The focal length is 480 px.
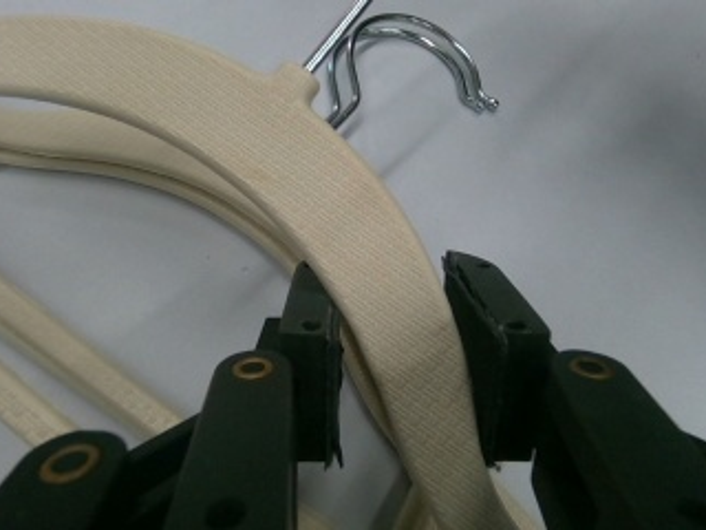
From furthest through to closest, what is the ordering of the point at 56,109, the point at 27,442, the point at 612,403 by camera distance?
the point at 56,109 > the point at 27,442 > the point at 612,403

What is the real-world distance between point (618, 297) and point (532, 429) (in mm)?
84

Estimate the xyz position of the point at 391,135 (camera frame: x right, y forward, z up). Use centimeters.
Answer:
(1.2, 14.9, 4.0)

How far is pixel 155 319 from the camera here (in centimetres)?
11.2

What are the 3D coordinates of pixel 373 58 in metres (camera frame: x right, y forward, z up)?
(0.007, 0.162, 0.070)

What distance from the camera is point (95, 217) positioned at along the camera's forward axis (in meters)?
0.12

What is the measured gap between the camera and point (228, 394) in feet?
0.21

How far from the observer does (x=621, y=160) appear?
16.4 centimetres

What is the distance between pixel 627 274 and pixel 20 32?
0.514ft

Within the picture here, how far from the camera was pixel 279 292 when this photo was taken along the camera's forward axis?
121 millimetres

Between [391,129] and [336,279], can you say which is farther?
[391,129]

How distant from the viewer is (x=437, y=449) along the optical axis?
0.08 meters

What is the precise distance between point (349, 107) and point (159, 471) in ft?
0.39

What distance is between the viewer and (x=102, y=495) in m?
0.05

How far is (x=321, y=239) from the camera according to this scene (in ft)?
0.24

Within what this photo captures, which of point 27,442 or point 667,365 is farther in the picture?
point 667,365

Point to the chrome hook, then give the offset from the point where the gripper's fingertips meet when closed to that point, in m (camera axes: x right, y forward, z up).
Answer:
(426, 38), offset (0.019, 0.055, 0.087)
